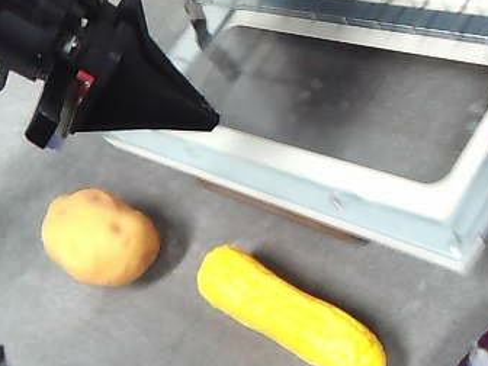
If a grasp were aimed at the exact centre of this view, on which side of the gripper would the potato be, left or right?
A. right B. left
B
Splitting the photo down the middle, which half would be safe to throw away if the potato is needed, left or right?
A. right B. left
A
